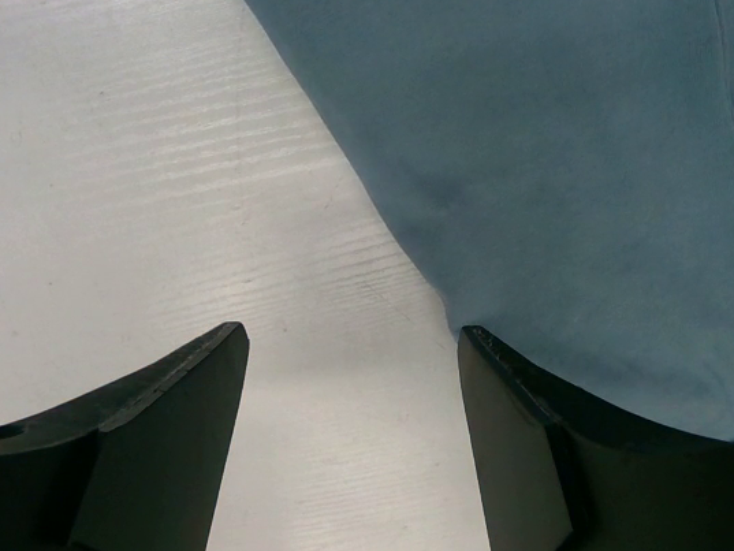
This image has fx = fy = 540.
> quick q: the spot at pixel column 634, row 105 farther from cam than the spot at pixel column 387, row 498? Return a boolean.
False
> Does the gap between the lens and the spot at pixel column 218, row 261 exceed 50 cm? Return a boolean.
False
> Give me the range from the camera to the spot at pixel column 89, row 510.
Around 7 cm.
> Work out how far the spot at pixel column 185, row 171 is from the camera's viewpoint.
19 cm from the camera.
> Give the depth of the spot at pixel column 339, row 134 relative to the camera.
The spot at pixel column 339, row 134 sits about 19 cm away.
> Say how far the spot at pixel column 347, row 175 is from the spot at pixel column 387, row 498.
Just about 17 cm.
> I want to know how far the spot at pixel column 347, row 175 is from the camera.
20 cm or so.
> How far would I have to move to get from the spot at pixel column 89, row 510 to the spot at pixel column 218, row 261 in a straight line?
About 15 cm, straight-line.
